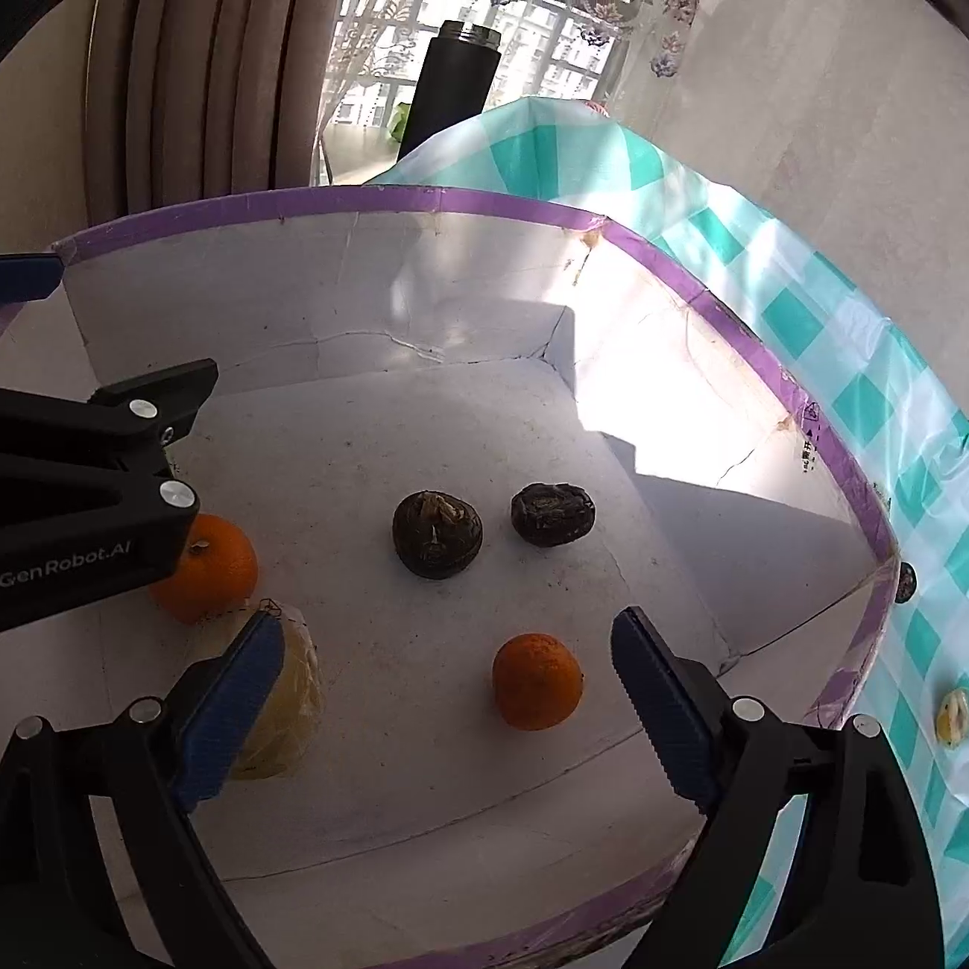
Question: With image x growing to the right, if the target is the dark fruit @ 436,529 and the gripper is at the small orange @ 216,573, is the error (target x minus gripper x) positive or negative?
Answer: positive

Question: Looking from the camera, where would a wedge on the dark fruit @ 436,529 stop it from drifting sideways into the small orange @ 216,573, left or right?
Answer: left

